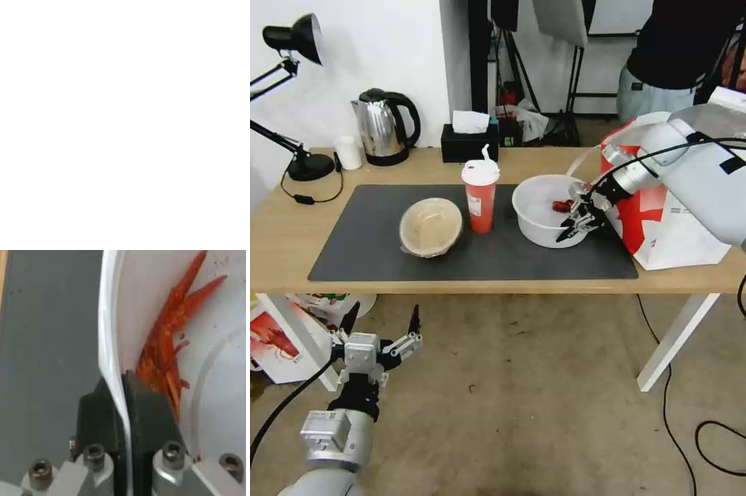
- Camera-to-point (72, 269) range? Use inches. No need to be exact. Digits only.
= 8
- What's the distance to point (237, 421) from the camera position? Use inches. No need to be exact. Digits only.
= 7
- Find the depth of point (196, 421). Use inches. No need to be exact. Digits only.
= 7
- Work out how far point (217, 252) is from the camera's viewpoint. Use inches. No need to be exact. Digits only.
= 7
